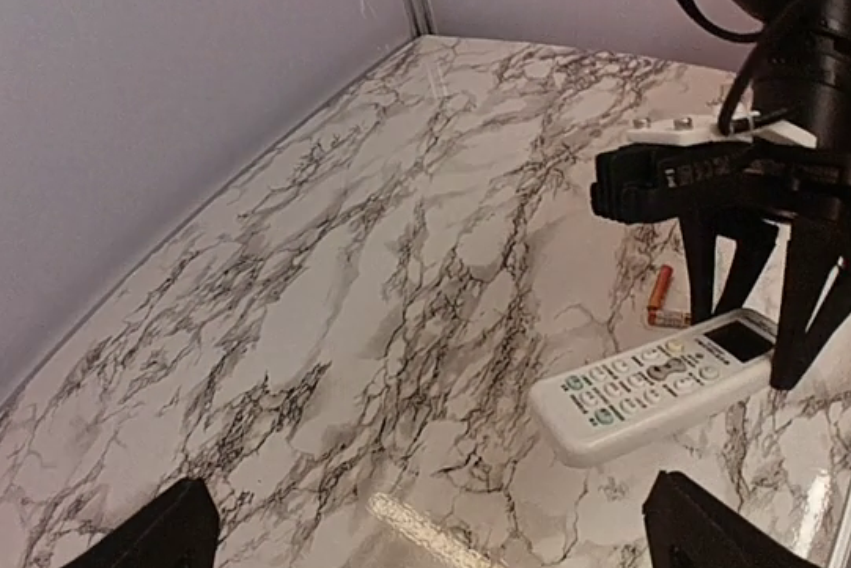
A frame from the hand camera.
**Question:** Forward distance along the tool axis, fingertips to the white remote control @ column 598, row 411?
**Answer:** Depth-wise, along the approach, the white remote control lies in front of the fingers by 82 mm.

**Question:** left/right distance from the fingertips to the white remote control
**Answer:** The left-right offset of the white remote control with respect to the end effector is 64 mm right.

